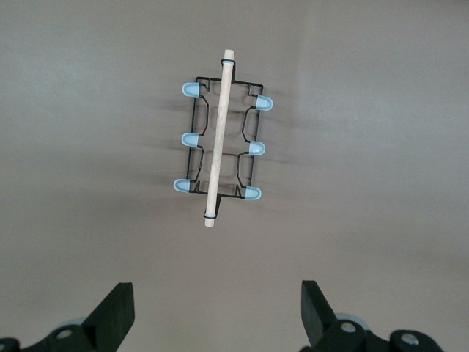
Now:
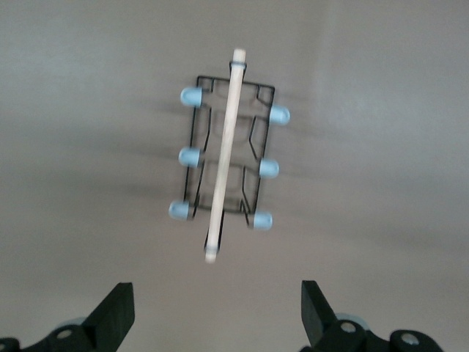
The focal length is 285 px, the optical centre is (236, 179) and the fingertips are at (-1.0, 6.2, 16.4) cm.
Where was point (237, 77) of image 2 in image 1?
[228, 71]
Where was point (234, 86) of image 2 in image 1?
[225, 79]
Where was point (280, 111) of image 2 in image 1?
[265, 100]
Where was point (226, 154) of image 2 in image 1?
[220, 134]
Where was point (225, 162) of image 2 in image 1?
[219, 141]
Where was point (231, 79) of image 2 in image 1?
[223, 73]
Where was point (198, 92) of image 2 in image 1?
[196, 85]
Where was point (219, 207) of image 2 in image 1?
[215, 181]
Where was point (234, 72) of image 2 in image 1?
[225, 68]
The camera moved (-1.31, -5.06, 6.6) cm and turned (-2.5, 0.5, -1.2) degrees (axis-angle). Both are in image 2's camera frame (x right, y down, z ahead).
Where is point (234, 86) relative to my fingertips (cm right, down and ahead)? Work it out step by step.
In image 1: (225, 79)
Lens distortion: small
Without the rotation = (225, 79) rotated by (2.5, -0.5, 1.2) degrees = (225, 65)
Disparity in y = 65 - 86 = -21 px
Pixels from centre = 65 - 179 = -114 px
Depth = (focal length · move down - pixels from centre · move ahead) / disparity = (285 · (-5.06) - (-114) · 6.6) / (-21) = (-1442.1 - (-752.4)) / (-21) = -689.7 / (-21) = 32.8 cm
Right of the camera = (x - centre x) · depth / focal length = (234 - 236) · 32.8 / 285 = -0.2 cm
Down from the camera = (y - centre y) · depth / focal length = (86 - 179) · 32.8 / 285 = -10.7 cm
From the fingertips = (right, down, depth) - fingertips = (-0.2, -10.7, 32.8) - (-1.0, 6.2, 16.4) = (0.8, -16.9, 16.4) cm
Between the fingers? no
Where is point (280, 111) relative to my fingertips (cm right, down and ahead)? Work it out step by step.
In image 1: (265, 100)
Lens distortion: small
Without the rotation = (265, 100) rotated by (2.5, -0.5, 1.2) degrees = (265, 87)
Disparity in y = 87 - 111 = -24 px
Pixels from centre = 87 - 179 = -92 px
Depth = (focal length · move down - pixels from centre · move ahead) / disparity = (285 · (-5.06) - (-92) · 6.6) / (-24) = (-1442.1 - (-607.2)) / (-24) = -834.9 / (-24) = 34.8 cm
Right of the camera = (x - centre x) · depth / focal length = (280 - 236) · 34.8 / 285 = 5.4 cm
Down from the camera = (y - centre y) · depth / focal length = (111 - 179) · 34.8 / 285 = -8.3 cm
From the fingertips = (right, down, depth) - fingertips = (5.4, -8.3, 34.8) - (-1.0, 6.2, 16.4) = (6.4, -14.5, 18.4) cm
Between the fingers? no
